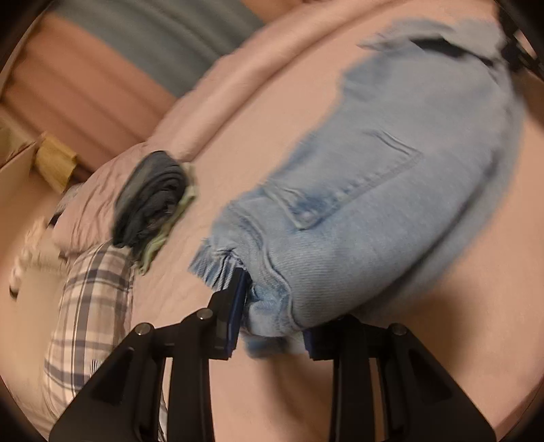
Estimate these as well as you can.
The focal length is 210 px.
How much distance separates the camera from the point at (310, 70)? 0.327 m
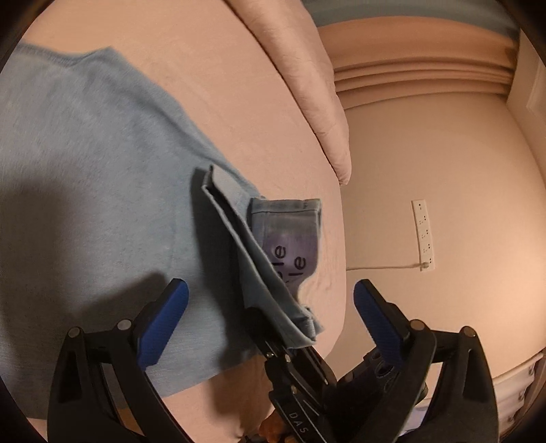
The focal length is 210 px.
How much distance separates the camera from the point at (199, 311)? 0.145 m
